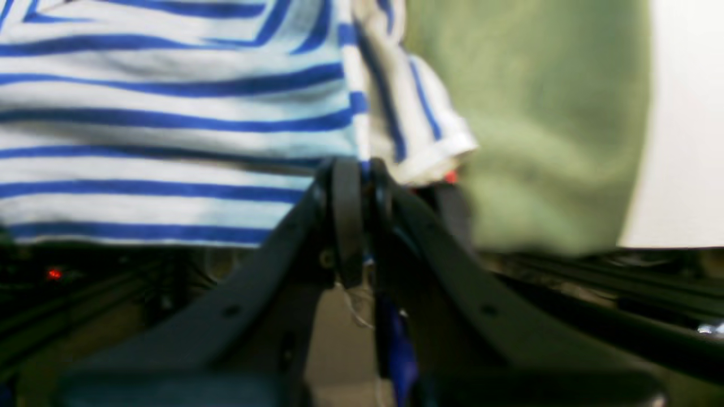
Operator: Determine the distance from the fabric at 170,112 to the point at 65,224. (Unit: millimeters) Use a full sentence.
Robot: Going straight from the fabric at 170,112 to the point at 65,224 covers 62 mm.
Operator: What's the distance between the point at 617,83 and the point at 349,194, in millimeters? Use a full sentence.
Robot: The point at 617,83 and the point at 349,194 are 200 mm apart.
Operator: Say the depth of the fabric at 170,112. (Unit: millimeters) Tell me briefly.
Robot: The fabric at 170,112 sits 130 mm from the camera.
Operator: How long would a straight line from the point at 440,147 to the point at 519,172 be, in millimeters? Use a full sentence.
Robot: The distance from the point at 440,147 to the point at 519,172 is 80 mm.
Operator: How far is the point at 121,228 from me, looking through this camera, in millimeters? Use a full sentence.
Robot: From the look of it, the point at 121,228 is 129 mm from the camera.
Operator: The point at 440,147 or the point at 519,172, which one's closer? Use a full sentence.
Robot: Measured from the camera, the closer of the point at 519,172 and the point at 440,147 is the point at 440,147.
Operator: Distance of the point at 349,194 from the lens, in millimeters? Answer in a sentence.
Robot: The distance from the camera to the point at 349,194 comes out to 99 mm.
